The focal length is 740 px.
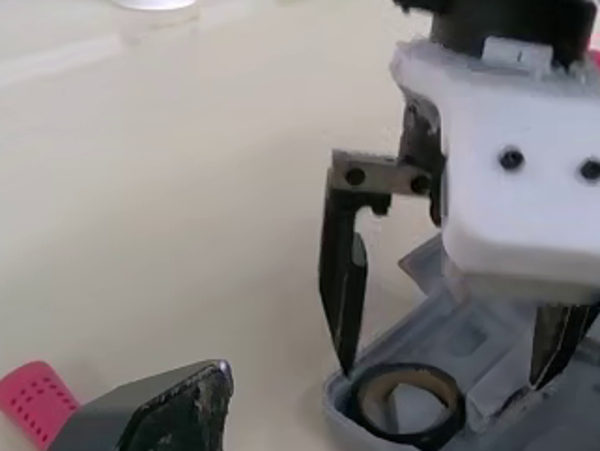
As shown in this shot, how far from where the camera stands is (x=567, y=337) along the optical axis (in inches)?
9.64

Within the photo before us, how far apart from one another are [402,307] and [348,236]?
104 millimetres

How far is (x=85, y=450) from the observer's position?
71 millimetres

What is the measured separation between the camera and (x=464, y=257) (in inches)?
5.75

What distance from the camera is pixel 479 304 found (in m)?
0.328

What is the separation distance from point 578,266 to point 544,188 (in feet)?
0.060

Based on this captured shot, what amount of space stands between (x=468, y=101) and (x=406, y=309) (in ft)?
0.604

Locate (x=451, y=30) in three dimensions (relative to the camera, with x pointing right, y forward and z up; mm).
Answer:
(43, 211, 55)

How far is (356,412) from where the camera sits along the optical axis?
11.01 inches

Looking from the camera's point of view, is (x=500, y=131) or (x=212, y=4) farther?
(x=212, y=4)

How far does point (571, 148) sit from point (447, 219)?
1.32 inches

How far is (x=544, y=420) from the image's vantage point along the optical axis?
0.272 meters

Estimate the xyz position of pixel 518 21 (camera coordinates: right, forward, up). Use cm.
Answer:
(5.9, 19.9, 5.5)

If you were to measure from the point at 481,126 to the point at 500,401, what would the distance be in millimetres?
151

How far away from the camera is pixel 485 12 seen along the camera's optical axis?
0.202 m

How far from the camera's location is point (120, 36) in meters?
0.656

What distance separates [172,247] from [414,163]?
0.197m

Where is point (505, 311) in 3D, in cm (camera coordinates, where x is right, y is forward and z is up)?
(9.2, 32.2, -3.8)

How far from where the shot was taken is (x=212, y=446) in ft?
0.318
